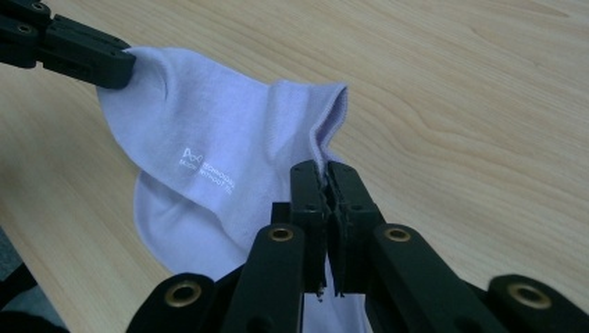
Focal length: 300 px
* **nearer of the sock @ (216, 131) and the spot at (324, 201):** the spot at (324, 201)
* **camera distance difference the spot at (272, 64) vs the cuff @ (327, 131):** 14.6 centimeters
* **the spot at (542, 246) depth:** 17.0 centimeters
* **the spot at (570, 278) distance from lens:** 16.2 centimeters
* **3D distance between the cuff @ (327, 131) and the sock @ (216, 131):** 8.1 centimeters
